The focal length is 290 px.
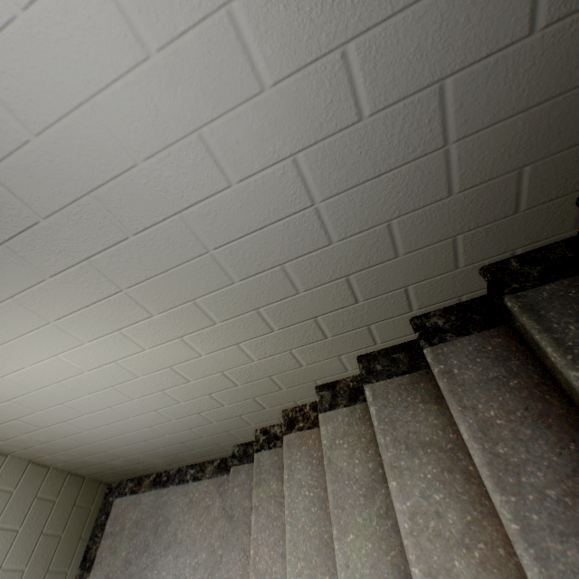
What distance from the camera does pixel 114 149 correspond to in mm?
783

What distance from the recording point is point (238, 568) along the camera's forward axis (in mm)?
1706

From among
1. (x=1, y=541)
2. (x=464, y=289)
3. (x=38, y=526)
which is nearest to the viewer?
(x=464, y=289)

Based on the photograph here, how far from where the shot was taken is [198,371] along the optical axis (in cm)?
153

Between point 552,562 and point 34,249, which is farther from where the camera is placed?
point 34,249

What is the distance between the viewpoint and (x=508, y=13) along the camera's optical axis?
25.0 inches

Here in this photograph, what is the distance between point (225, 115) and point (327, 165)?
0.30 meters

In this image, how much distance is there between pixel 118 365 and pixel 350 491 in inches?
49.4

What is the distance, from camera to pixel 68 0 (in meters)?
0.59

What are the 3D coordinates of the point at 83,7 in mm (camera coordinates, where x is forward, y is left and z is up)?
(598, 425, 582)

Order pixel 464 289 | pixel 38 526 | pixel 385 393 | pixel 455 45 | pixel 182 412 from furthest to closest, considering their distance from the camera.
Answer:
pixel 38 526, pixel 182 412, pixel 385 393, pixel 464 289, pixel 455 45

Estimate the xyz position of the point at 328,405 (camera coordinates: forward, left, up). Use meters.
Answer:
(1.57, -0.21, -0.63)

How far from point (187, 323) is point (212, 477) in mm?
1743

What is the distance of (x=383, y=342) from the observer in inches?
56.4

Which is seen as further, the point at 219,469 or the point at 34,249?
the point at 219,469

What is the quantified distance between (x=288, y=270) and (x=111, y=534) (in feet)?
9.36

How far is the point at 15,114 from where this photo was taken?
72cm

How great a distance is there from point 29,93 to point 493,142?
1204 mm

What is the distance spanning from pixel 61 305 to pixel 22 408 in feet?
3.49

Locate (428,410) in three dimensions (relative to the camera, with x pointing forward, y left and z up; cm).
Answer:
(119, -57, -50)

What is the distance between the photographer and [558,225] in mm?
1016

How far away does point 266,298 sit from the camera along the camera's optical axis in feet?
3.91

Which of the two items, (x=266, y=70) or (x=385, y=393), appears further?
(x=385, y=393)
